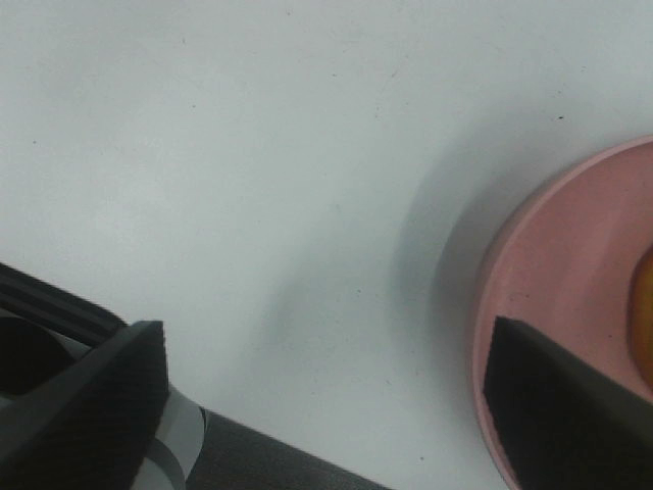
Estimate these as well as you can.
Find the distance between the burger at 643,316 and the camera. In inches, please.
9.9

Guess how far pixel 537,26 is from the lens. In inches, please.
10.5

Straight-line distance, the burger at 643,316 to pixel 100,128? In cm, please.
27.6

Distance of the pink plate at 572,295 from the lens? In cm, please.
26.2

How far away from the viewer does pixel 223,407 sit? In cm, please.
25.0

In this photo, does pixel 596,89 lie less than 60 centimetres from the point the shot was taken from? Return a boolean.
true

